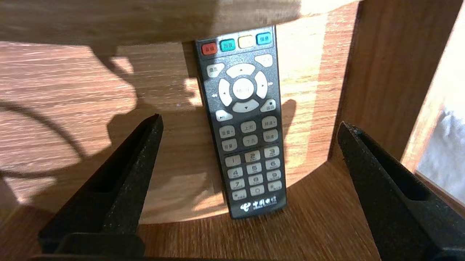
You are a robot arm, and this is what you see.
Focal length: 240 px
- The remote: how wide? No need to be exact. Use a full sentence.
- To fit around the remote, the fingers should spread 5 centimetres.
